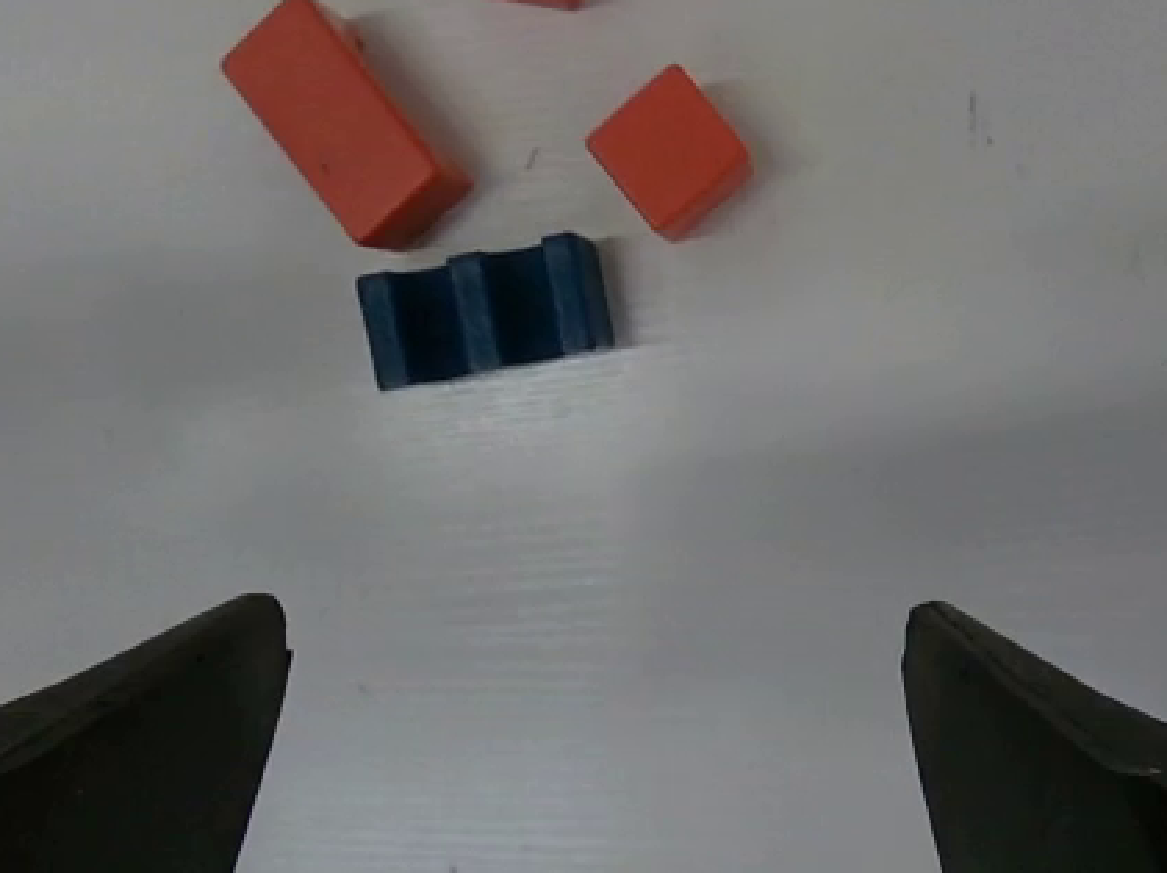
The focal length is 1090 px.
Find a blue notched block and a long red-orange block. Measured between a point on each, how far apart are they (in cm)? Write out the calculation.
Blue notched block: pixel (486, 311), depth ~ 27.3 cm
Long red-orange block: pixel (342, 117), depth ~ 27.2 cm
Gap in the image plane ~ 6.1 cm
Depth gap = 27.3 - 27.2 = 0.1 cm
Distance = sqrt(gap in the image plane**2 + depth gap**2) = sqrt(6.1**2 + 0.1**2) = 6.1 cm
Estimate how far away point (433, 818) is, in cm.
32.6
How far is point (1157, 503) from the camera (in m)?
0.282
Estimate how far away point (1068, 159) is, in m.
0.274
